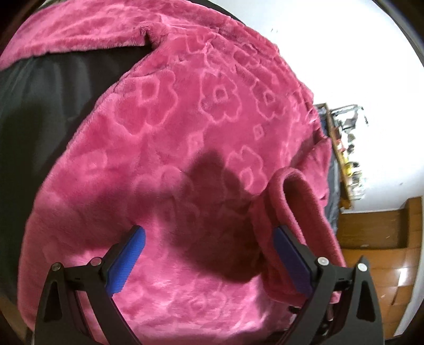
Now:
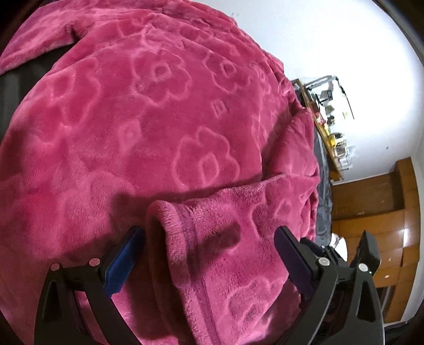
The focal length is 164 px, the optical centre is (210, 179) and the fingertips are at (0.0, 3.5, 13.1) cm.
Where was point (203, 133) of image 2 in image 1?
[245, 151]
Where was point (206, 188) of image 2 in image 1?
[242, 193]
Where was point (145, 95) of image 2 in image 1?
[209, 113]
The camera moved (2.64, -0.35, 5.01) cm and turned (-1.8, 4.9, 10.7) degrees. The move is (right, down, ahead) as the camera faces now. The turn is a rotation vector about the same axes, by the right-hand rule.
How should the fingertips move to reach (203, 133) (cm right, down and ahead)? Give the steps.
Match in image 1: (245, 151)
Lens distortion: small
Without the rotation = (245, 151) rotated by (1.8, -4.9, -10.7) degrees = (225, 141)
Disparity in x = 225 - 203 = 22 px
Pixels from centre = 225 - 210 = 15 px
Depth = (focal length * move right - pixels from centre * move ahead) / disparity = (164 * 2.64 - 15 * 5.01) / 22 = (432.96 - 75.15) / 22 = 357.81 / 22 = 16.3 cm
Right of the camera = (x - centre x) * depth / focal length = (203 - 210) * 16.3 / 164 = -0.7 cm
Down from the camera = (y - centre y) * depth / focal length = (133 - 179) * 16.3 / 164 = -4.6 cm
Offset = (right, down, depth) - fingertips = (-0.7, -4.6, 16.3) - (0.0, 3.5, 13.1) = (-0.7, -8.1, 3.2) cm
Is that point where the fingertips would close? no
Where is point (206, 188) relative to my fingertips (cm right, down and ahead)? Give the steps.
Match in image 1: (242, 193)
Lens distortion: small
Without the rotation = (242, 193) rotated by (1.8, -4.9, -10.7) degrees = (229, 183)
Disparity in x = 229 - 206 = 23 px
Pixels from centre = 229 - 210 = 19 px
Depth = (focal length * move right - pixels from centre * move ahead) / disparity = (164 * 2.64 - 19 * 5.01) / 23 = (432.96 - 95.19) / 23 = 337.77 / 23 = 14.7 cm
Right of the camera = (x - centre x) * depth / focal length = (206 - 210) * 14.7 / 164 = -0.4 cm
Down from the camera = (y - centre y) * depth / focal length = (188 - 179) * 14.7 / 164 = 0.8 cm
Offset = (right, down, depth) - fingertips = (-0.4, 0.8, 14.7) - (0.0, 3.5, 13.1) = (-0.4, -2.7, 1.6) cm
Is that point where the fingertips would close? no
